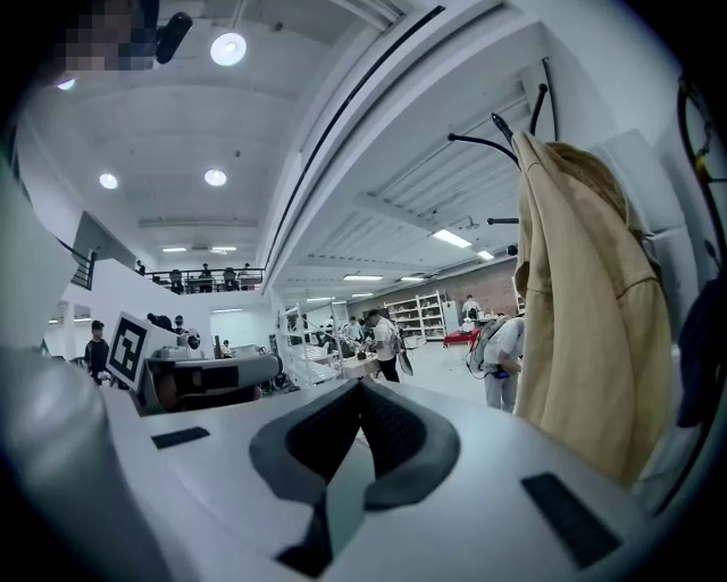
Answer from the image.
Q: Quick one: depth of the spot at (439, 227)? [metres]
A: ~2.64 m
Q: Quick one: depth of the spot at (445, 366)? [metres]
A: ~3.40 m
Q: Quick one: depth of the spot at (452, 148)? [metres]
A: ~1.18 m
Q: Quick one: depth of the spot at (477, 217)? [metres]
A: ~2.49 m
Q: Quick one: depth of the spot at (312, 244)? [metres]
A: ~2.84 m
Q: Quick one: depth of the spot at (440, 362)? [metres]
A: ~3.67 m
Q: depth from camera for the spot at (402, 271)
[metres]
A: ~4.49 m
